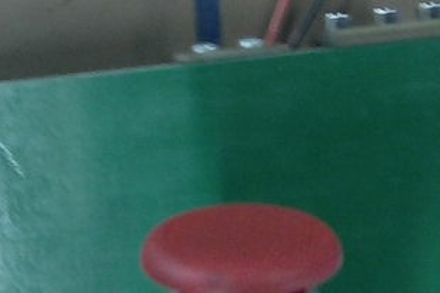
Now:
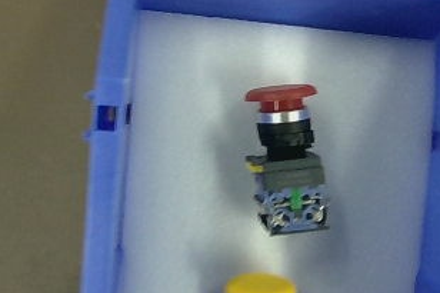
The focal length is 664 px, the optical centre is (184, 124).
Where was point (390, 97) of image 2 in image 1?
out of view
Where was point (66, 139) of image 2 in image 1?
hidden
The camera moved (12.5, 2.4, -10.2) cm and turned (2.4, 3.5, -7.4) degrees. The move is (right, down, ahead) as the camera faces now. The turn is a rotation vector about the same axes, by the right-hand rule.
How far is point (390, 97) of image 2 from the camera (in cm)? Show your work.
In image 1: out of view, so can't triangulate
Depth ≈ 41.1 cm
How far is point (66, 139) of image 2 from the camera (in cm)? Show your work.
In image 1: hidden, so can't triangulate
Depth ≈ 42.5 cm
